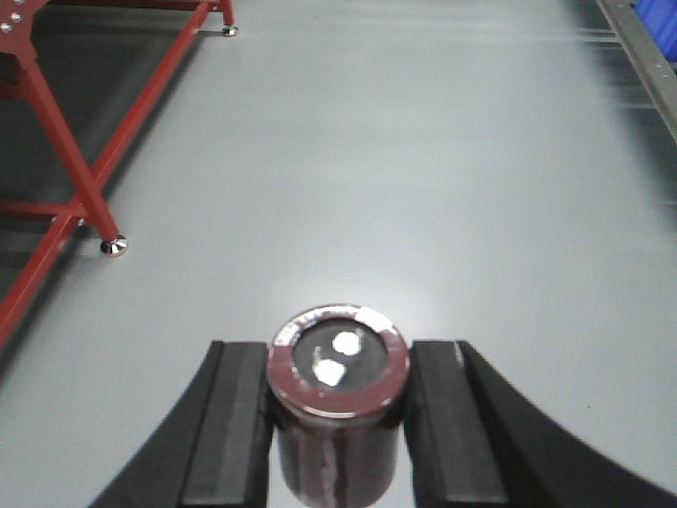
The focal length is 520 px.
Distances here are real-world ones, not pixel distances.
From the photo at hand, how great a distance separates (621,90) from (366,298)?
141.6 centimetres

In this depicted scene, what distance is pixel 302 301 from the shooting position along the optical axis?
1.409 metres

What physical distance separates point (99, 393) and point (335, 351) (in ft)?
4.240

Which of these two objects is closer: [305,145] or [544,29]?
[305,145]

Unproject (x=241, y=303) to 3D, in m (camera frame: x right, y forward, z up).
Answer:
(-0.259, 1.410, -0.180)

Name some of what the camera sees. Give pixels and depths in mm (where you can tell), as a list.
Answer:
- dark maroon cylinder [336, 365]: 122 mm
- shelf rail [647, 66]

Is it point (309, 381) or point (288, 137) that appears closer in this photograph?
point (309, 381)

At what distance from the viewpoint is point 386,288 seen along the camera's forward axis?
1433mm

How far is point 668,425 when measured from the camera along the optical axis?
1.152 metres

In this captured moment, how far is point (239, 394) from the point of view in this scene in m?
0.115

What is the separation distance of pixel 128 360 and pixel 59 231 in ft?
1.525

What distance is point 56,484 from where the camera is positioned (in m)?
1.098

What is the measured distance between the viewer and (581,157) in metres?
1.794

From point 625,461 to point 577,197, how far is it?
84.4 cm

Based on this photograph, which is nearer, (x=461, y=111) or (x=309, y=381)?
(x=309, y=381)

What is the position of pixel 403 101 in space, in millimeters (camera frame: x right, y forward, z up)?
(258, 2060, 533)

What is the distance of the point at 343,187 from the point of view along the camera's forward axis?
5.642 ft

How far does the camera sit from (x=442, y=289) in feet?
4.682
